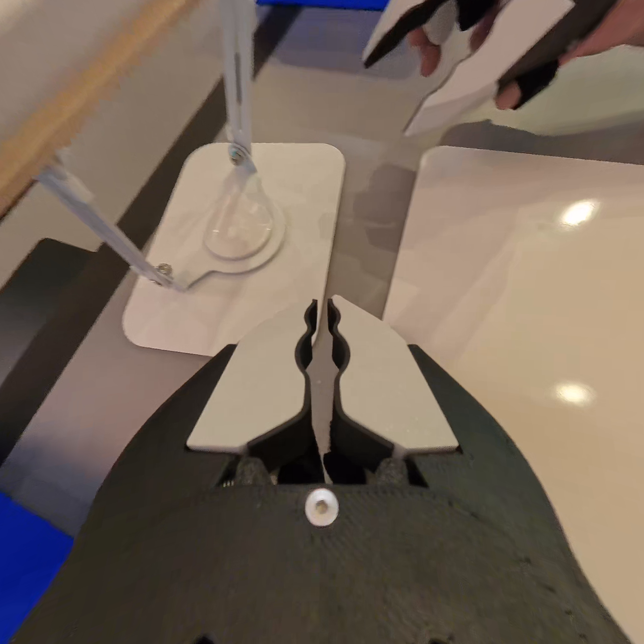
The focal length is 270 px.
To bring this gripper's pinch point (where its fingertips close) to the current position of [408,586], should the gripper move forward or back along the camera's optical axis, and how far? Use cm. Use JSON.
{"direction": "back", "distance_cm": 10.3}

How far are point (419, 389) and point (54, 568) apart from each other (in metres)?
0.227

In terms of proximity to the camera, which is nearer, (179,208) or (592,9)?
(592,9)

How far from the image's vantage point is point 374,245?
0.231 m

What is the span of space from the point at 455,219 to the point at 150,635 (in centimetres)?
26.8

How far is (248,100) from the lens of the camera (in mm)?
203

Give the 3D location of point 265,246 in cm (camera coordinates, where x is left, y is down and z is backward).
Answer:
(4.9, -6.5, -23.5)

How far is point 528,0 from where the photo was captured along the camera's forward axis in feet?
0.474

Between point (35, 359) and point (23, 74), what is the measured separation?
0.851ft

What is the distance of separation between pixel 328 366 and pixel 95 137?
1.302 feet

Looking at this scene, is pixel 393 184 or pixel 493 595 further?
pixel 393 184

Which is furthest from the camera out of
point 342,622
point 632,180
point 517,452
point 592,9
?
point 632,180

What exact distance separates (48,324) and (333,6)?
19.79 inches

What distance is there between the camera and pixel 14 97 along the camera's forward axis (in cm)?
6.6

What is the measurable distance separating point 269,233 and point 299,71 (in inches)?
9.32

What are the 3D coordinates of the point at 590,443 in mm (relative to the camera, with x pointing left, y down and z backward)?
(-163, 74, -164)

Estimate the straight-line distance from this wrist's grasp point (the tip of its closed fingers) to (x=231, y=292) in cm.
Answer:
11.6

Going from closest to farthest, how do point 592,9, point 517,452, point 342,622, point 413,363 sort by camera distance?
point 342,622, point 517,452, point 413,363, point 592,9

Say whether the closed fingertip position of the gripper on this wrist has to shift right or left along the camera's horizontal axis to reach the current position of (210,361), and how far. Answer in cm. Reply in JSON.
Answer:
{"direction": "left", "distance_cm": 3.6}

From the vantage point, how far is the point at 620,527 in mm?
149

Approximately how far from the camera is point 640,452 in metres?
0.159

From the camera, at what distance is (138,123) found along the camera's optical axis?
32.4 centimetres

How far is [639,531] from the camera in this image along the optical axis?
0.147m

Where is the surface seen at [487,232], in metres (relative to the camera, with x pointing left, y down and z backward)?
(-0.135, -0.073, -0.221)

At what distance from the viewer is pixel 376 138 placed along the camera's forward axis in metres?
0.271

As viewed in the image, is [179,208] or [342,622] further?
[179,208]

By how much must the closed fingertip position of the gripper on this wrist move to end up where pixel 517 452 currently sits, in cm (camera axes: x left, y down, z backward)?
(-4.4, 4.0, 8.1)
